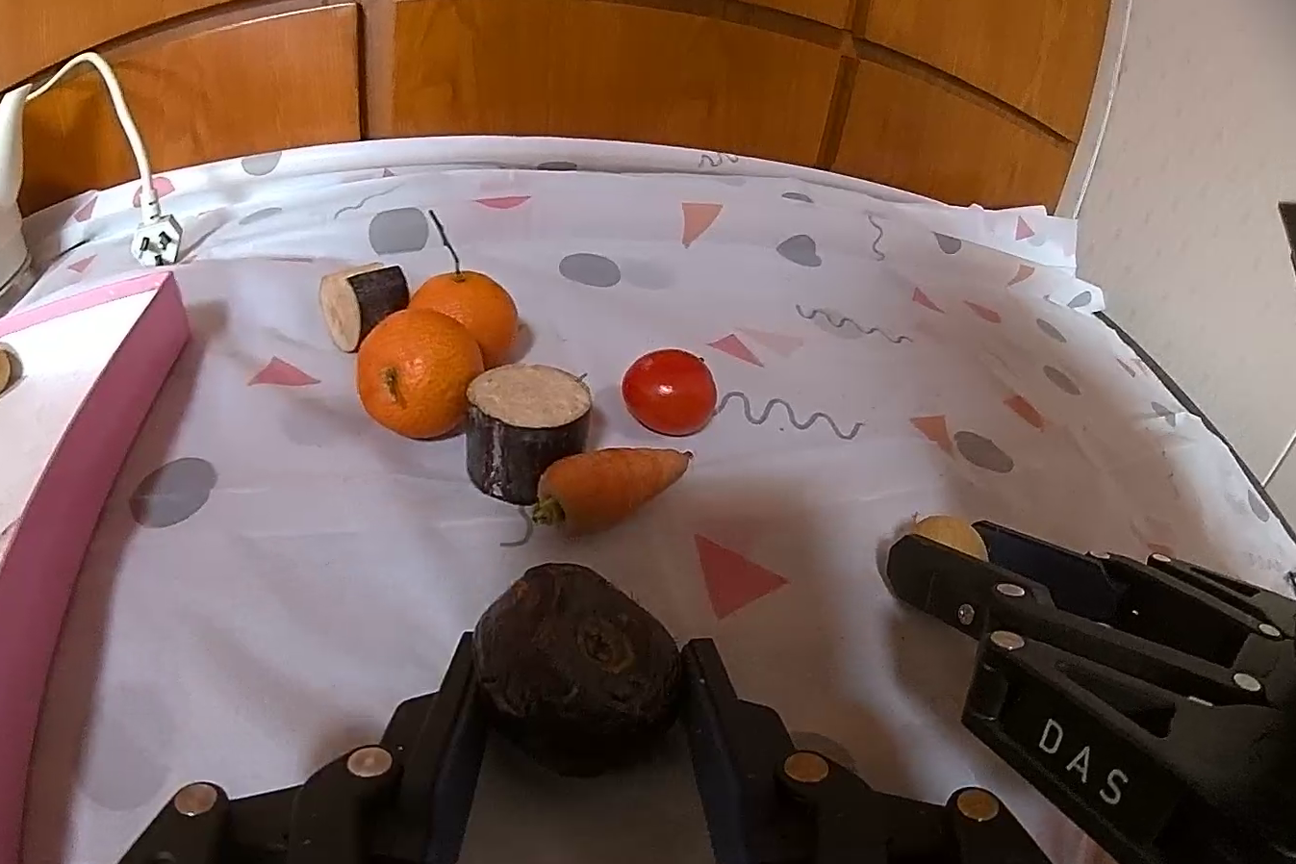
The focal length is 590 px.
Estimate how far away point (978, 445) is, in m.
0.216
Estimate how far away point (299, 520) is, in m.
0.146
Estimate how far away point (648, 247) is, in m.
0.301
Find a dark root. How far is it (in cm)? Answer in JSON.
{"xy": [578, 660], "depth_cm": 9.9}
